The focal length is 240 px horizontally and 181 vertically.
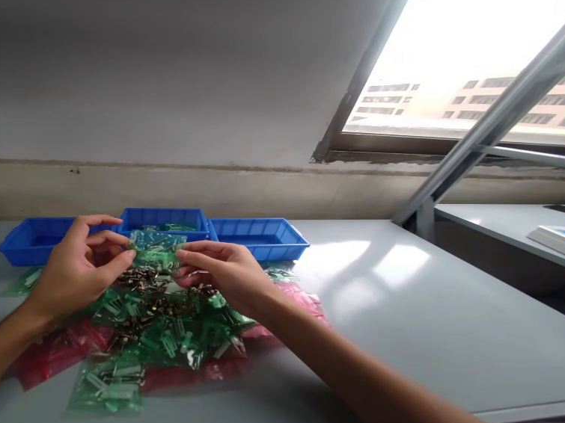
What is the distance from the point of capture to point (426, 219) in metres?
0.680

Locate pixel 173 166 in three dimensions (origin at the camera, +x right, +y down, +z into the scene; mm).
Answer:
(-219, -128, 457)

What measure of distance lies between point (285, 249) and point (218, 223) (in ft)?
0.402

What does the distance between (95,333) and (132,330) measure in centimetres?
3.8

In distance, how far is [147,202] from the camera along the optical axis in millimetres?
478

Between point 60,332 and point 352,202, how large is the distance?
0.676 metres

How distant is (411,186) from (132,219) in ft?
2.204

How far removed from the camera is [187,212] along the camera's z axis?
422 millimetres

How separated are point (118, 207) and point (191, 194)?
17.8 cm

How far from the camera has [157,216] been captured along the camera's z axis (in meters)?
0.402

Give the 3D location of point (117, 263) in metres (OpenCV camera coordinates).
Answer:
(-0.149, 0.068, 0.187)

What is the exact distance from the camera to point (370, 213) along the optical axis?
2.449 ft

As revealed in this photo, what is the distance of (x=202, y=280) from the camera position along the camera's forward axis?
0.263m

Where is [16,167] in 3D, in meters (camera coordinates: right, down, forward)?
(-0.501, -0.118, 0.311)

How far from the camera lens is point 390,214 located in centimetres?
75.6

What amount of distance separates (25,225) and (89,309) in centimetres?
21.4

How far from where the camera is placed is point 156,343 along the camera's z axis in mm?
209

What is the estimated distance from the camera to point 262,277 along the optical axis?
24.2 cm
